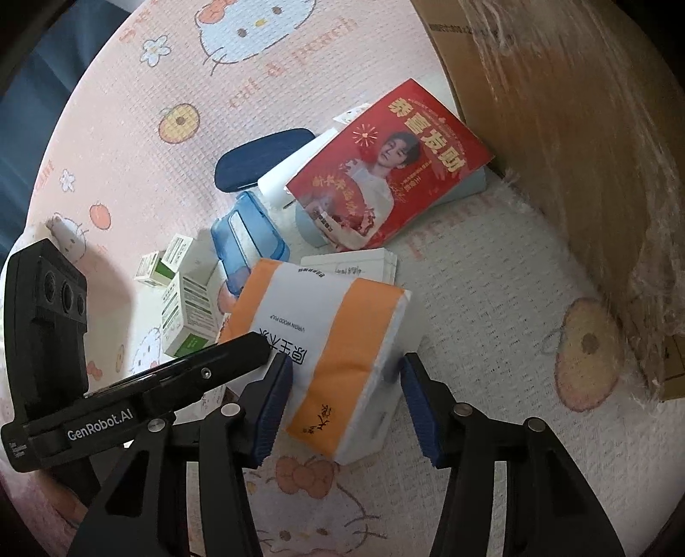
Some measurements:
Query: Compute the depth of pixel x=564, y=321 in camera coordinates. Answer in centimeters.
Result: 9.9
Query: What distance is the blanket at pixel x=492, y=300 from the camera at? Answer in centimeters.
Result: 12.6
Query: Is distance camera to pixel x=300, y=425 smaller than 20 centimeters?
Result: Yep
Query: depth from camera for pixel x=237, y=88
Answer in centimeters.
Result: 25.0
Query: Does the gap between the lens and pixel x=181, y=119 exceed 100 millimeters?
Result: Yep
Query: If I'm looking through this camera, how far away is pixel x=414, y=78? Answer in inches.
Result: 9.8
